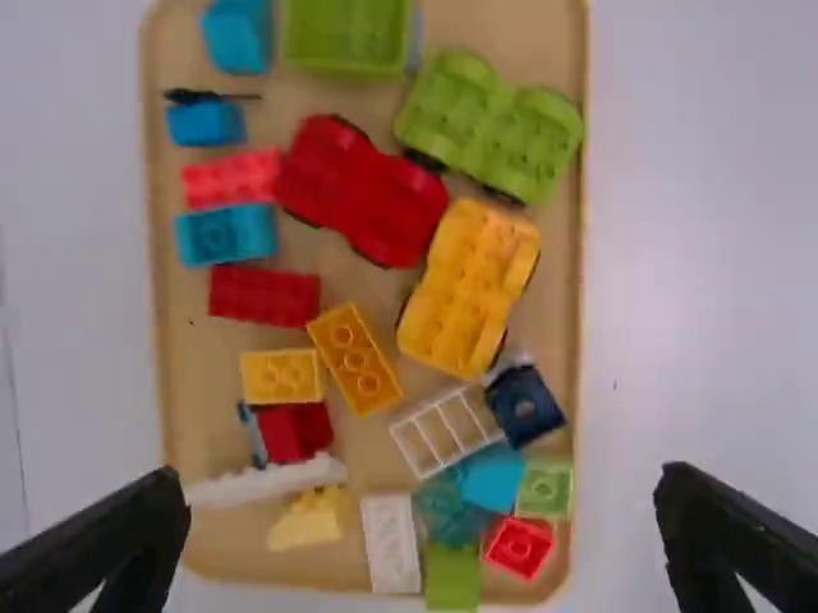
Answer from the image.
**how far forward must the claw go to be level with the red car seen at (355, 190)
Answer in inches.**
~8.5 inches.

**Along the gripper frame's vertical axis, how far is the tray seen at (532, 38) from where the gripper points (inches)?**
Up by 3.5 inches.

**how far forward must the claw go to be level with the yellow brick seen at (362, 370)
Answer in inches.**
~7.2 inches.

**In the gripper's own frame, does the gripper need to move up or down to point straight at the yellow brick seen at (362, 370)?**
Down.

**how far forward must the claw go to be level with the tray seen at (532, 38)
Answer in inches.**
~10.0 inches.

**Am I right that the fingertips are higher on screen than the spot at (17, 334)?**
No.

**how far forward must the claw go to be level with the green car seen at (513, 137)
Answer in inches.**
~8.5 inches.

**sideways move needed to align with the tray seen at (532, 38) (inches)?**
Right by 2.5 inches.

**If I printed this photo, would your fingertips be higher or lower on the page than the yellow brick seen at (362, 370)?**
Lower.

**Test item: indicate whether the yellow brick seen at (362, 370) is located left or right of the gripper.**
Left.

